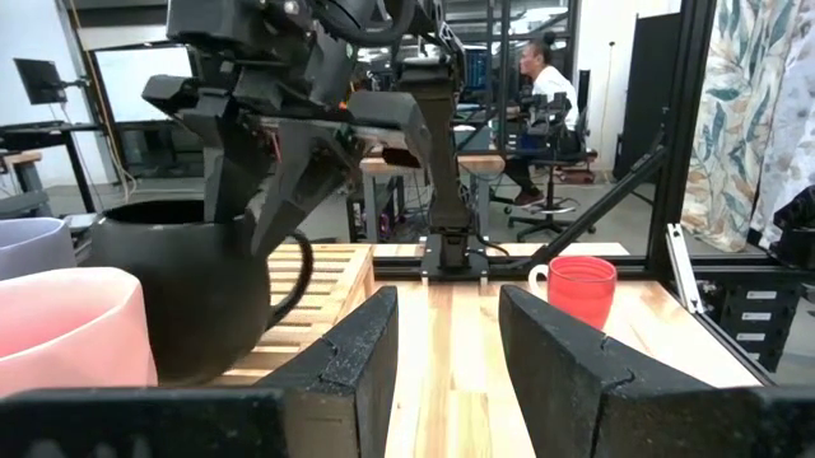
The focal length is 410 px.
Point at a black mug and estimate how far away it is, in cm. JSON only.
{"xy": [199, 272], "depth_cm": 22.8}
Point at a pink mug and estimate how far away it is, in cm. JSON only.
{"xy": [74, 342], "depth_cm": 15.1}
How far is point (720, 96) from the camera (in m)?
3.535
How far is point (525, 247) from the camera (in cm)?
94.0
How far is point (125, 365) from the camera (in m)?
0.174
